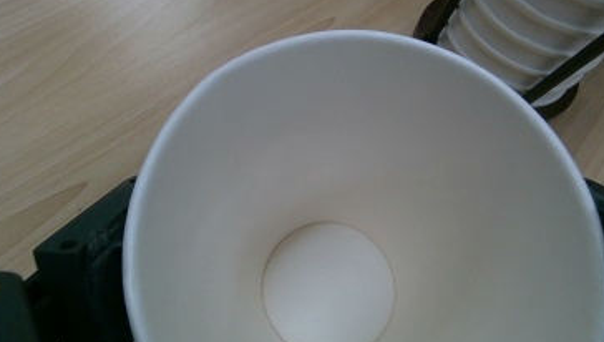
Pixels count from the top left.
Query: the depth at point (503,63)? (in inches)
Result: 7.1 in.
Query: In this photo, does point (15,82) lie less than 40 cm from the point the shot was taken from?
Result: yep
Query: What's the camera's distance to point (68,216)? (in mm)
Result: I'd say 169 mm.
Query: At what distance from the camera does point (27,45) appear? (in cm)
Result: 20.7 cm.
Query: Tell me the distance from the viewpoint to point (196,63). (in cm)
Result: Looks like 21.2 cm.
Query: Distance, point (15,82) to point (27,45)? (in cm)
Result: Approximately 2.5 cm.
